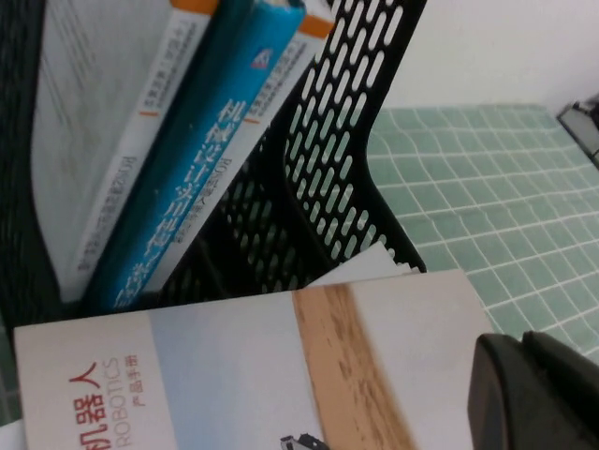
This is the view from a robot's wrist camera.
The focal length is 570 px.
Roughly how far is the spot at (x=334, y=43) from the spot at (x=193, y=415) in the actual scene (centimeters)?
roughly 30.1 cm
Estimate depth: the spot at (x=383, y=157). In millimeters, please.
roughly 698 mm
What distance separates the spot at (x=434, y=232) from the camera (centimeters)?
roughly 65.0 cm
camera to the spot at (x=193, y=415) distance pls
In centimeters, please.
roughly 25.7 cm
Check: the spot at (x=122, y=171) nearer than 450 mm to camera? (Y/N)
Y
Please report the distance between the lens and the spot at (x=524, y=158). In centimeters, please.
roughly 85.8 cm
